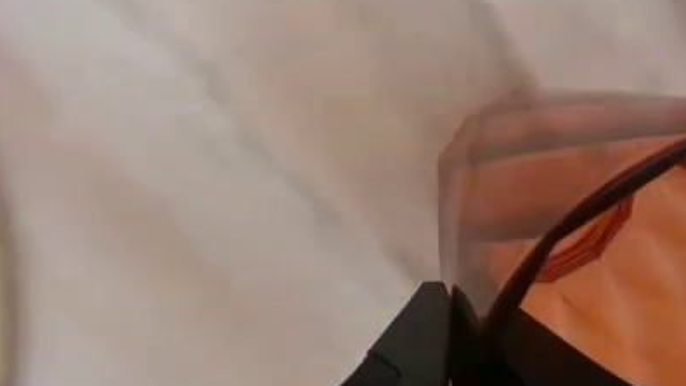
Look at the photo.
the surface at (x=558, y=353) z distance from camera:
7.1 centimeters
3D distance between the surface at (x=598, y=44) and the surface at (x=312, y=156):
11.1 centimeters
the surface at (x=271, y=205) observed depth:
20.6 centimeters
